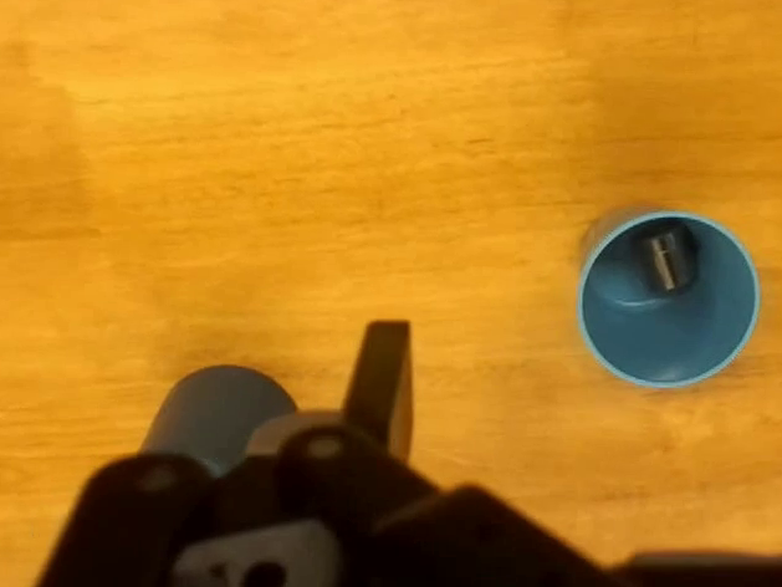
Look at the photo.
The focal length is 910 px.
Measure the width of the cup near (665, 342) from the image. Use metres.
0.090 m.
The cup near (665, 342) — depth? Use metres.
0.432 m.
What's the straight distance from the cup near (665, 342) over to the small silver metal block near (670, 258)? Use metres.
0.044 m.
